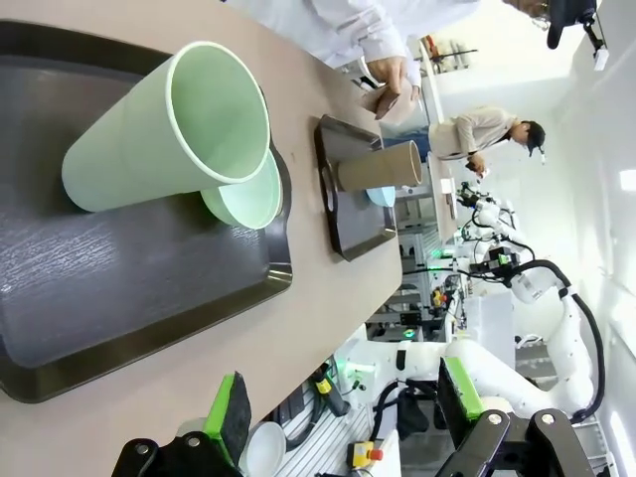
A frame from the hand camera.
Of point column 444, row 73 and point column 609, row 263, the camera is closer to point column 609, row 263.
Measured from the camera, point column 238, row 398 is 12 cm away.
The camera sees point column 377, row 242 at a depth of 84 cm.
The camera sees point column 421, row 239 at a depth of 246 cm.
